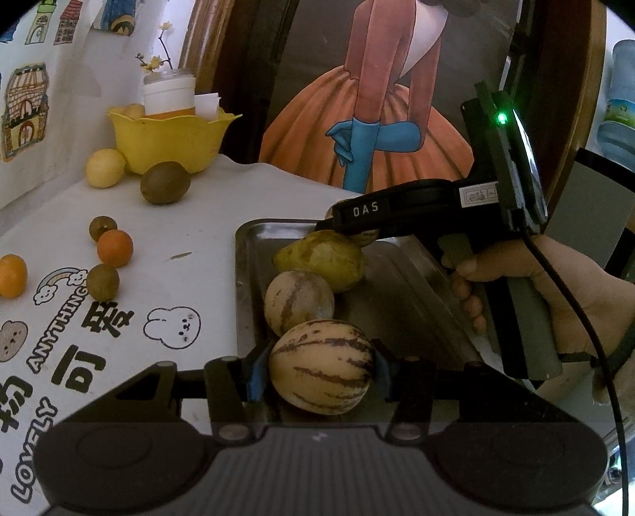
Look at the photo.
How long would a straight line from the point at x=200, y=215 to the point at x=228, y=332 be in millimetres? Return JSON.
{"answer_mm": 182}
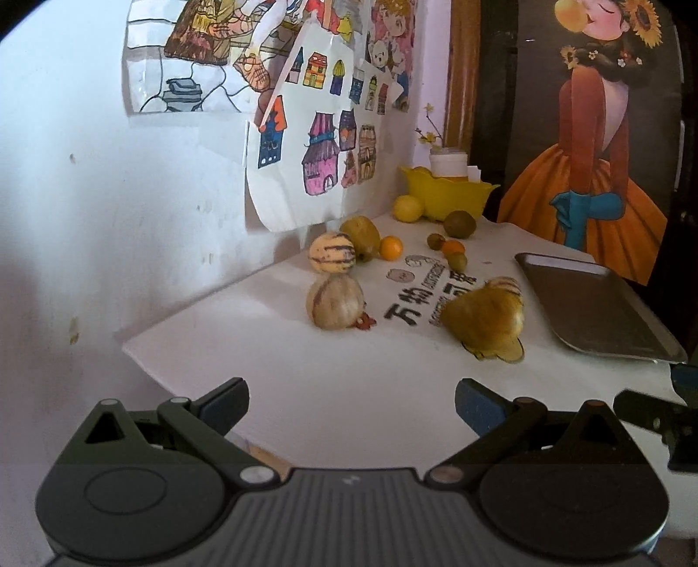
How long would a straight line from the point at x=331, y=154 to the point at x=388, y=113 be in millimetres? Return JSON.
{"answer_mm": 227}
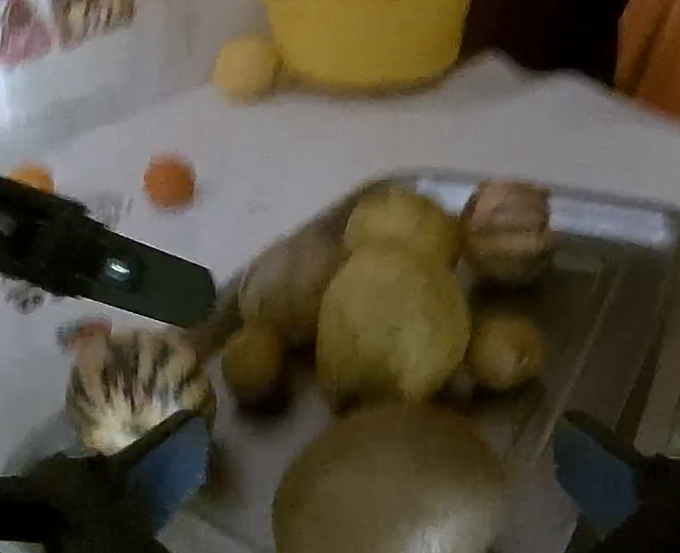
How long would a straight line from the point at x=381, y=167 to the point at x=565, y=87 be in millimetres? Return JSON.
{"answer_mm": 235}
